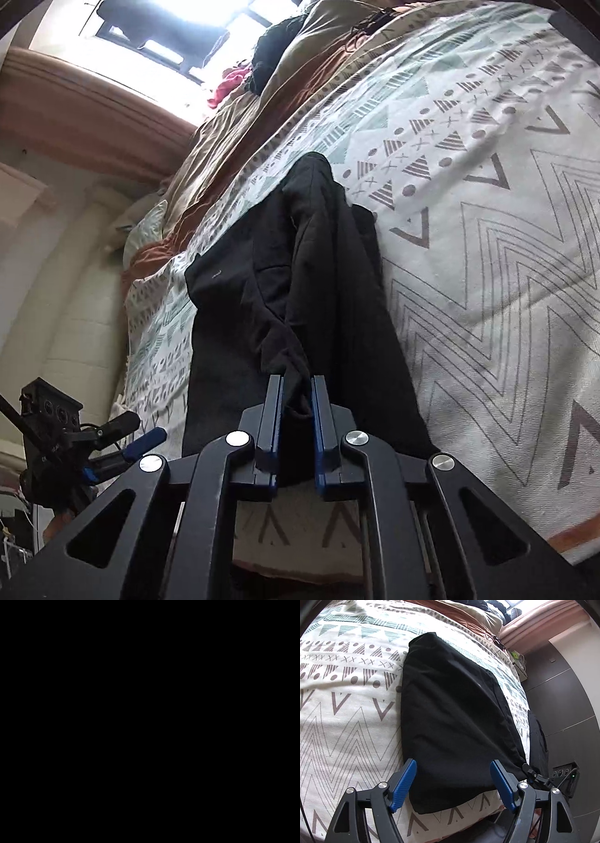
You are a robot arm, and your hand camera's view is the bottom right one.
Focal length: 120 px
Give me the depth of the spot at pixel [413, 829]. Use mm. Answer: 121 mm.
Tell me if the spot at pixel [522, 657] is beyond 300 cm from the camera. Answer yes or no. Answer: No.
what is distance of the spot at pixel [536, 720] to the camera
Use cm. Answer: 58.1 cm.
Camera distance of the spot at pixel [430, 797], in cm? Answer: 13.0 cm.
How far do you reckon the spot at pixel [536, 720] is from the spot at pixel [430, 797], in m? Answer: 0.699 m.
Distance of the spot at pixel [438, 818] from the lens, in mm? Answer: 150 mm.
